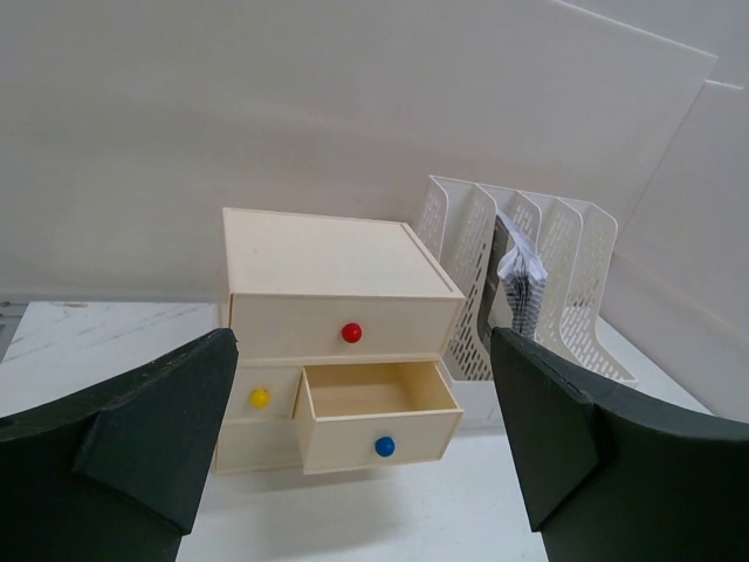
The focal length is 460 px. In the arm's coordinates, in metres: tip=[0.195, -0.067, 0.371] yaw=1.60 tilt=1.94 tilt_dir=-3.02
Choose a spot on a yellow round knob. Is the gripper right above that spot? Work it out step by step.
Yellow round knob: at (259, 397)
Going straight down, the gripper lands: below the picture
Gap right in the picture ≈ -0.055 m
Gap up in the picture ≈ 0.210 m
Picture right, in the arm's axes = (cos(yaw), sin(yaw)) = (cos(1.60), sin(1.60)) = (-0.029, 1.000)
Picture up, in the arm's axes = (-sin(yaw), cos(yaw)) = (-1.000, -0.029)
Move = gap right * picture right + gap up * picture up = -0.055 * (-0.029, 1.000) + 0.210 * (-1.000, -0.029) = (-0.208, -0.061) m
Goal = tip + move = (0.195, -0.067) + (-0.208, -0.061) = (-0.013, -0.128) m
Distance to move = sqrt((-0.208)^2 + (-0.061)^2) = 0.217 m
Lined up (within 0.02 m)? 0.217 >= 0.02, so no
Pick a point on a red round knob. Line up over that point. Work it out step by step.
Red round knob: at (352, 330)
Going straight down, the gripper lands: below the picture
Gap right in the picture ≈ 0.019 m
Gap up in the picture ≈ 0.234 m
Picture right, in the arm's axes = (cos(yaw), sin(yaw)) = (cos(1.60), sin(1.60)) = (-0.029, 1.000)
Picture up, in the arm's axes = (-sin(yaw), cos(yaw)) = (-1.000, -0.029)
Move = gap right * picture right + gap up * picture up = 0.019 * (-0.029, 1.000) + 0.234 * (-1.000, -0.029) = (-0.235, 0.012) m
Goal = tip + move = (0.195, -0.067) + (-0.235, 0.012) = (-0.040, -0.055) m
Distance to move = sqrt((-0.235)^2 + 0.012^2) = 0.235 m
Lined up to begin with (within 0.02 m)? 0.235 >= 0.02, so no
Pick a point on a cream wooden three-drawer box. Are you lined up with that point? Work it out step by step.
Cream wooden three-drawer box: at (339, 307)
Going straight down, the gripper lands: below the picture
Gap right in the picture ≈ 0.003 m
Gap up in the picture ≈ 0.233 m
Picture right, in the arm's axes = (cos(yaw), sin(yaw)) = (cos(1.60), sin(1.60)) = (-0.029, 1.000)
Picture up, in the arm's axes = (-sin(yaw), cos(yaw)) = (-1.000, -0.029)
Move = gap right * picture right + gap up * picture up = 0.003 * (-0.029, 1.000) + 0.233 * (-1.000, -0.029) = (-0.233, -0.004) m
Goal = tip + move = (0.195, -0.067) + (-0.233, -0.004) = (-0.038, -0.071) m
Distance to move = sqrt((-0.233)^2 + (-0.004)^2) = 0.233 m
Lined up (within 0.02 m)? 0.233 >= 0.02, so no
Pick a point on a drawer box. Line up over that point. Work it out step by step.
Drawer box: at (344, 439)
Going straight down, the gripper lands: below the picture
Gap right in the picture ≈ 0.030 m
Gap up in the picture ≈ 0.174 m
Picture right, in the arm's axes = (cos(yaw), sin(yaw)) = (cos(1.60), sin(1.60)) = (-0.029, 1.000)
Picture up, in the arm's axes = (-sin(yaw), cos(yaw)) = (-1.000, -0.029)
Move = gap right * picture right + gap up * picture up = 0.030 * (-0.029, 1.000) + 0.174 * (-1.000, -0.029) = (-0.175, 0.025) m
Goal = tip + move = (0.195, -0.067) + (-0.175, 0.025) = (0.020, -0.042) m
Distance to move = sqrt((-0.175)^2 + 0.025^2) = 0.177 m
Lined up to begin with (within 0.02 m)? 0.177 >= 0.02, so no
